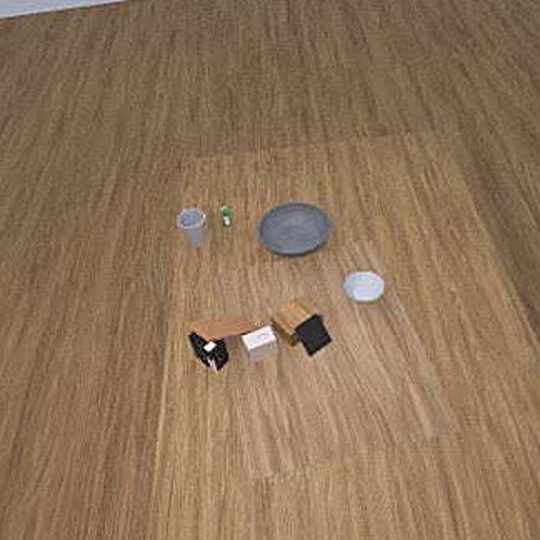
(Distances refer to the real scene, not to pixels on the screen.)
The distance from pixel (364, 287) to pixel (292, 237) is 254mm.
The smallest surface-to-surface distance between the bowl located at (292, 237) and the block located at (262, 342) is 222mm.
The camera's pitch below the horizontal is 47°.
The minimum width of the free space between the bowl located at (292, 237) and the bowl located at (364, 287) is 111mm.
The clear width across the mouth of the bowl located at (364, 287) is 91mm.
